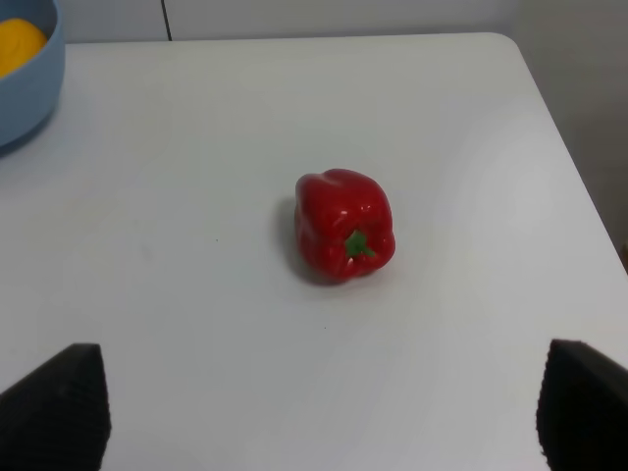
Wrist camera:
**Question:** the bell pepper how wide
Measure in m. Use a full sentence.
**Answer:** The bell pepper is approximately 0.074 m in width.

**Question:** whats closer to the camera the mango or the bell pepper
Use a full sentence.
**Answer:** Of the mango and the bell pepper, the one in front from the camera's view is the bell pepper.

